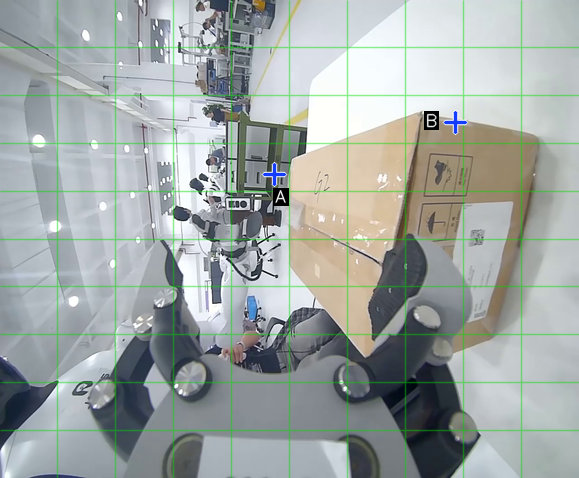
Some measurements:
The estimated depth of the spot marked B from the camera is 16.3 cm.
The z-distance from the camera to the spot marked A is 181.6 cm.
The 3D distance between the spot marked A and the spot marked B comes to 171.1 cm.
